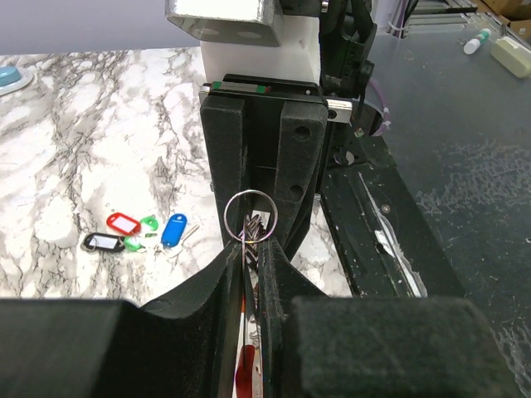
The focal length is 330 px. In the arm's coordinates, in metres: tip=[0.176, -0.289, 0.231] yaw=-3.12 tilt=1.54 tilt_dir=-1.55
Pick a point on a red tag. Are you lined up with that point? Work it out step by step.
Red tag: pixel (119, 221)
Going straight down, the gripper lands at: (252, 357)
Offset right in the picture ≈ -0.166 m
Offset up in the picture ≈ 0.150 m
Picture right, in the arm's axes = (cos(yaw), sin(yaw)) = (cos(-3.12), sin(-3.12)) = (-1.000, -0.022)
Picture up, in the arm's axes = (-sin(yaw), cos(yaw)) = (0.022, -1.000)
Move = offset right × picture right + offset up × picture up = -0.166 × (-1.000, -0.022) + 0.150 × (0.022, -1.000) = (0.169, -0.146) m
New position = tip + move = (0.176, -0.289) + (0.169, -0.146) = (0.345, -0.435) m
Distance to move = √(0.169² + (-0.146)²) = 0.223 m
Lined up (within 0.02 m)? 0.223 ≥ 0.02, so no
